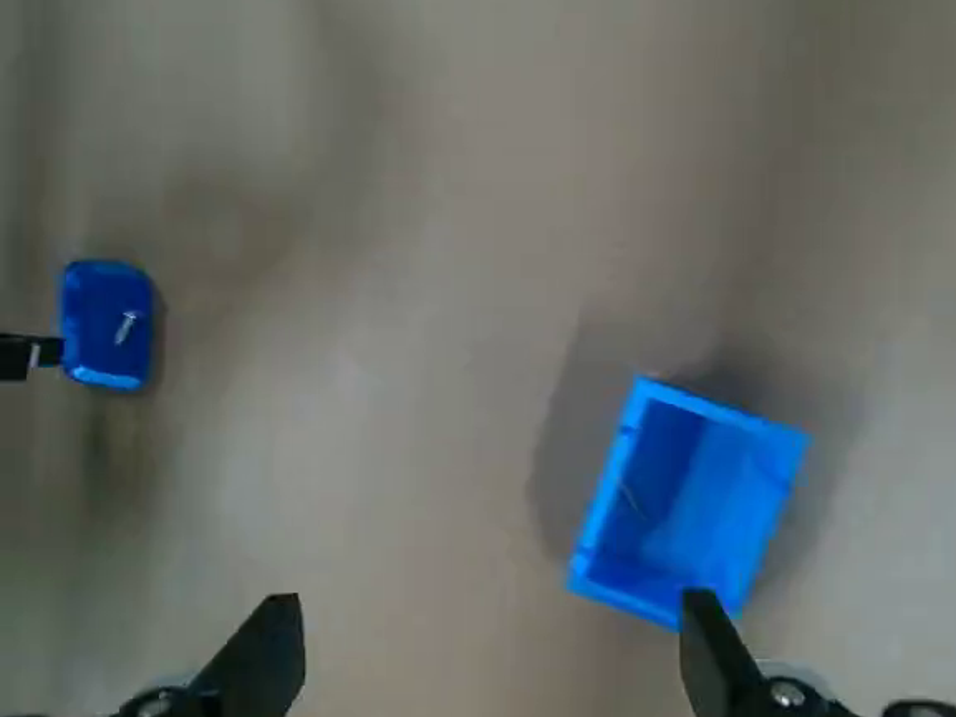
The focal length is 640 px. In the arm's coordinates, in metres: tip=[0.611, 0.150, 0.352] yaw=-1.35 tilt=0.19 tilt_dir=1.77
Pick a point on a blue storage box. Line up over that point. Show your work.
Blue storage box: at (698, 476)
Spot straight below the gripper: (607, 392)
Offset right in the image: about 0.069 m
Offset up in the image: about -0.063 m
Image right, in the arm's axes = (cos(yaw), sin(yaw)) = (cos(-1.35), sin(-1.35)) = (0.219, -0.976)
Image up, in the arm's axes = (-sin(yaw), cos(yaw)) = (0.976, 0.219)
Move = offset right * image right + offset up * image up = 0.069 * (0.219, -0.976) + (-0.063) * (0.976, 0.219) = (-0.046, -0.081) m
Goal = tip + move = (0.611, 0.150) + (-0.046, -0.081) = (0.565, 0.069) m
Distance to move = sqrt((-0.046)^2 + (-0.081)^2) = 0.093 m
Lined up before moving (within 0.02 m)? 0.093 >= 0.02, so no
